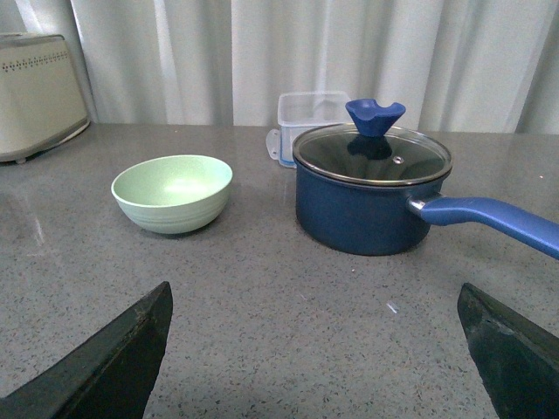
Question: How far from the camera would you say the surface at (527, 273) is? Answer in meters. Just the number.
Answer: 0.338

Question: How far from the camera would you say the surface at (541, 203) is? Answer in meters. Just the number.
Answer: 0.464

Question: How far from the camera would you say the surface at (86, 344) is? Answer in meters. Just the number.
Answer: 0.073

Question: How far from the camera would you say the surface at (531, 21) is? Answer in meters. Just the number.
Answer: 0.613

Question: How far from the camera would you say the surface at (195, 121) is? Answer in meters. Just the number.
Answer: 0.768

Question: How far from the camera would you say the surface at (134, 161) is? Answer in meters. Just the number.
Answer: 0.593

